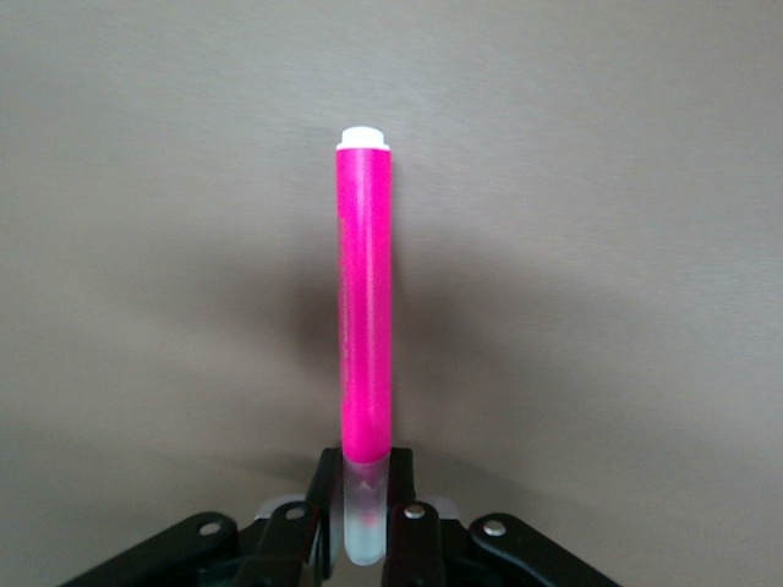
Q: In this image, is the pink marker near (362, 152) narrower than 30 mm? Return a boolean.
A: True
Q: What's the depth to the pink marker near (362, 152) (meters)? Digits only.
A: 0.125
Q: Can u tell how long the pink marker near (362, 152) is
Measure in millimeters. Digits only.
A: 133
